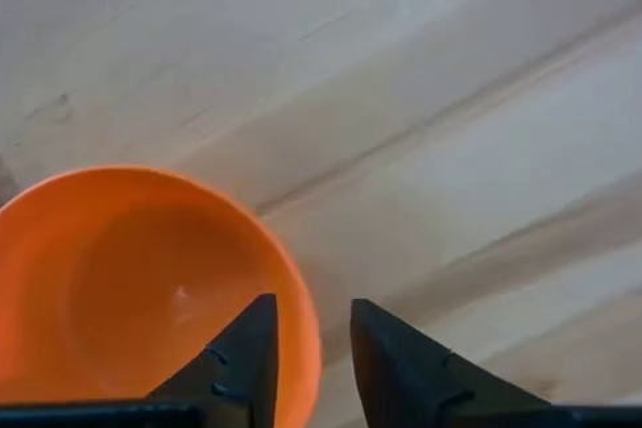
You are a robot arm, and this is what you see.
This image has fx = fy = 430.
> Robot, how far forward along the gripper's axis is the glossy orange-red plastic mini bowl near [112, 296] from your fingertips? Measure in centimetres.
5.6 cm
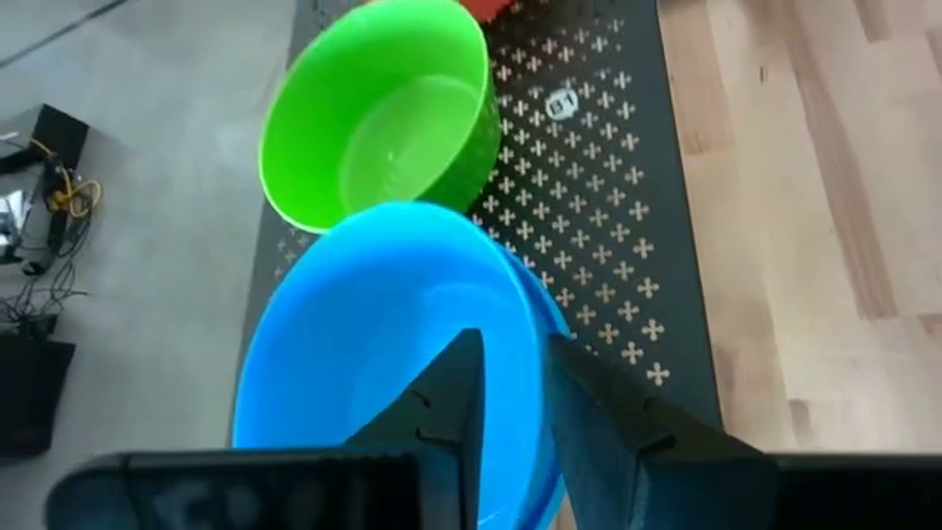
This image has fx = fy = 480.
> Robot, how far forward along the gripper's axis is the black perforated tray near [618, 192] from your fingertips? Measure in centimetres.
9.8 cm
